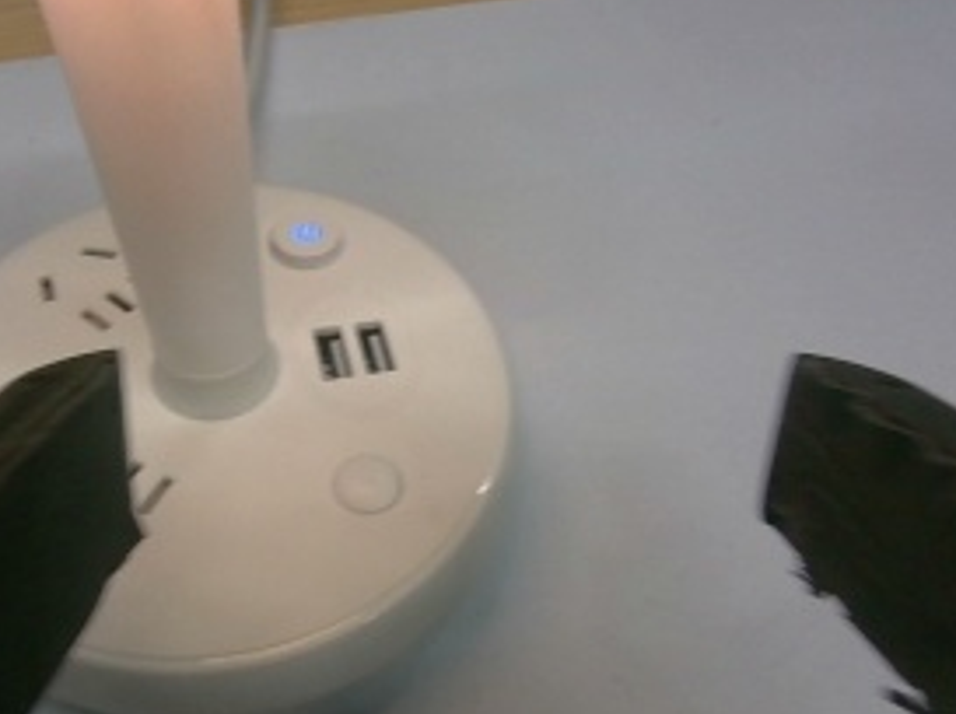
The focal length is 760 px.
breadth of the plain round button @ (369, 477)	1.2 cm
the plain round button @ (369, 477) depth from viewpoint	13.5 cm
